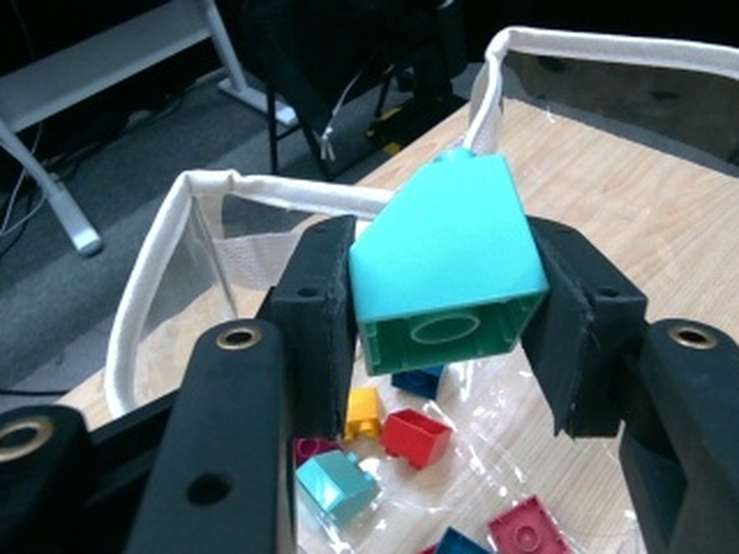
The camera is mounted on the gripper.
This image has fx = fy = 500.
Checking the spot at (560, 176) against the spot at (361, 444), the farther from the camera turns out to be the spot at (560, 176).
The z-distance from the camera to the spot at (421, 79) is 1345 mm.
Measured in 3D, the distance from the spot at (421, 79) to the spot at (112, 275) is 1025 mm.
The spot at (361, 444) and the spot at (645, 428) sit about 259 mm from each other.
